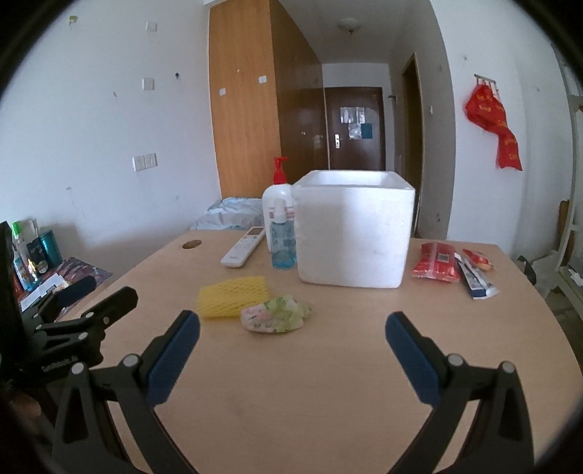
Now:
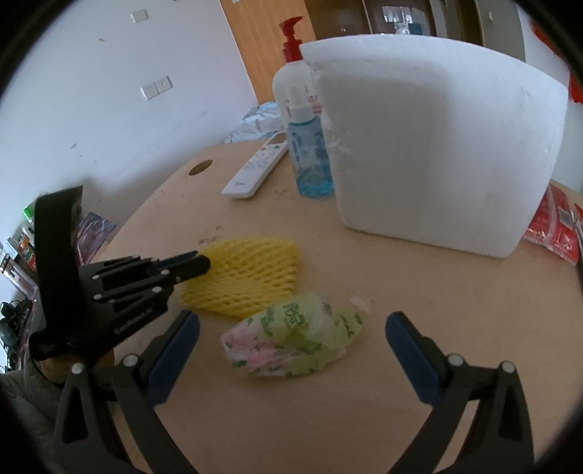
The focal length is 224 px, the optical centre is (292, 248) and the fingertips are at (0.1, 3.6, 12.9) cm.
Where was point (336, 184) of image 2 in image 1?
[298, 256]
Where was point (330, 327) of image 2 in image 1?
[296, 307]
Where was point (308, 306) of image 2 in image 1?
[285, 297]
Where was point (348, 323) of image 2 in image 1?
[304, 309]
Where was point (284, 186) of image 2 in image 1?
[262, 261]
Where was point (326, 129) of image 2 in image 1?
[296, 227]
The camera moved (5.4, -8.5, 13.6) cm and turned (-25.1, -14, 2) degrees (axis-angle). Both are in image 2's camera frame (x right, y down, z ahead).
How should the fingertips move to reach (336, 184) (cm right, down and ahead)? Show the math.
In image 1: (298, 256)
Lens distortion: too large to triangulate
Depth by eye: about 16.5 cm
Right of the camera: about 3.4 cm
Down from the camera: about -4.9 cm
Offset = (right, down, depth) - fingertips = (3.4, -4.9, 16.5) - (0.1, 3.6, 12.9) = (3.3, -8.5, 3.6) cm
Between the fingers? no
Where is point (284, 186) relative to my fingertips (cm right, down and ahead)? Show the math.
In image 1: (262, 261)
Lens distortion: small
Without the rotation = (262, 261) rotated by (25.1, 14, -2) degrees = (316, 158)
Shift in x = 316 - 284 = 32 px
Pixels from centre = 316 - 292 = 24 px
Depth = (focal length * move right - pixels from centre * move ahead) / shift = (224 * 5.4 - 24 * 13.6) / 32 = (1209.6 - 326.4) / 32 = 883.2 / 32 = 27.6 cm
Right of the camera: about -0.9 cm
Down from the camera: about -7.9 cm
Offset = (right, down, depth) - fingertips = (-0.9, -7.9, 27.6) - (0.1, 3.6, 12.9) = (-1.0, -11.5, 14.7) cm
Between the fingers? no
